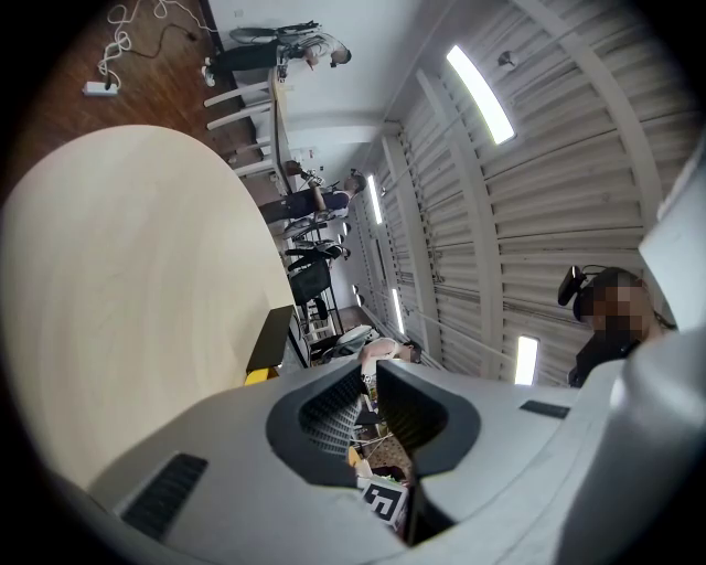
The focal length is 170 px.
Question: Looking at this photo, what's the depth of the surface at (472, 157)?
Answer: 5.0 ft.

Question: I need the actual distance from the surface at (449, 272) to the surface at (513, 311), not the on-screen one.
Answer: 4.2 ft.

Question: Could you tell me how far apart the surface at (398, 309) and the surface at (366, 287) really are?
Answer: 3.1 ft.

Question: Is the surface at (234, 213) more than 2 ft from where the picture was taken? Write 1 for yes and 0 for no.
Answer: 0

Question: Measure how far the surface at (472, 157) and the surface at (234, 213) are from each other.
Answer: 7.9 ft.

